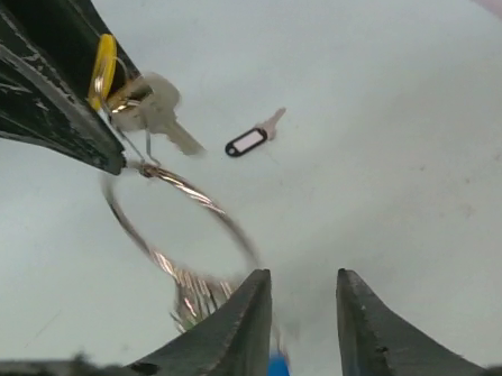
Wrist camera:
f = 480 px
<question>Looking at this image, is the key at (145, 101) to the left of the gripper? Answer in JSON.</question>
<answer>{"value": true}</answer>
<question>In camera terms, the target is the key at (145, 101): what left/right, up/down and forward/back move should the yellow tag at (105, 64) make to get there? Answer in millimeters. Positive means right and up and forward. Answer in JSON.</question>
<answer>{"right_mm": 10, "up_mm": -10, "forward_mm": 10}</answer>
